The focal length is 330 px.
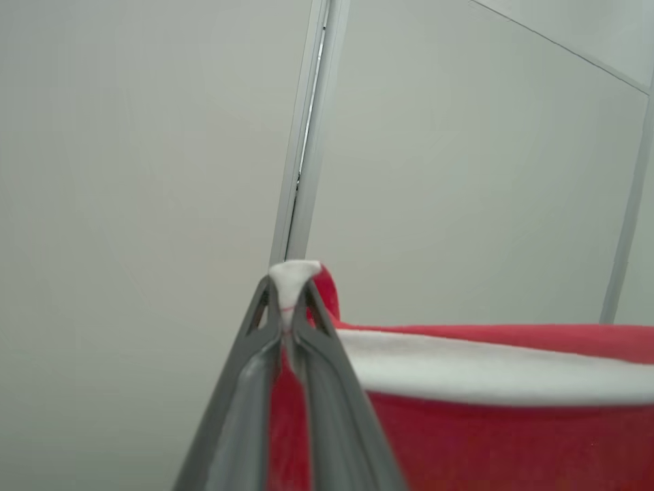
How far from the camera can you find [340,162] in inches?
26.84

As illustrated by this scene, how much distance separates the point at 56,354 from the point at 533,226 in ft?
3.58

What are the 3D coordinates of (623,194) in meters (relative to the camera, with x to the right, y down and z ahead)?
(0.849, -0.145, 1.008)

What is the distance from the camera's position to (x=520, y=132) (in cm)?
84.6

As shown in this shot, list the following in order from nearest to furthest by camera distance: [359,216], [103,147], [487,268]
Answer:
[103,147] < [359,216] < [487,268]

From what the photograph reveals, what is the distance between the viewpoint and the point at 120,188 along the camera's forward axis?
20.99 inches

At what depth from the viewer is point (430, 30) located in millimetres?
725

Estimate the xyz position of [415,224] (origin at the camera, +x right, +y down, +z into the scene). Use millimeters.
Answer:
(197, -47, 766)

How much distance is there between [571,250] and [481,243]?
1.052 ft

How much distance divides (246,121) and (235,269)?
10.79 inches

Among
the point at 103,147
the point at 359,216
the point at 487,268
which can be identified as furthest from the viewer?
the point at 487,268

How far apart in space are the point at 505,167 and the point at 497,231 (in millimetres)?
154

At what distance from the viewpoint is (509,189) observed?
2.809ft

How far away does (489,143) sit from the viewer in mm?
816

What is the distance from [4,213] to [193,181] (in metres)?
0.30

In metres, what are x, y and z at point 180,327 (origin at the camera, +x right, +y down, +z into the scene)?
(-0.274, 0.154, 0.594)

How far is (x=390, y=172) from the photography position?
72.7 cm

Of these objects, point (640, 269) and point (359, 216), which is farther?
point (640, 269)

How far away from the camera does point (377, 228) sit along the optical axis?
72.9 cm

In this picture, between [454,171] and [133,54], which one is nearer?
[133,54]

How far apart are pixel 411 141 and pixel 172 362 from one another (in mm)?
661

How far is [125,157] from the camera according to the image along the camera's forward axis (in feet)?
1.74

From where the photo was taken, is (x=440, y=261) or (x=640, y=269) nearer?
(x=440, y=261)
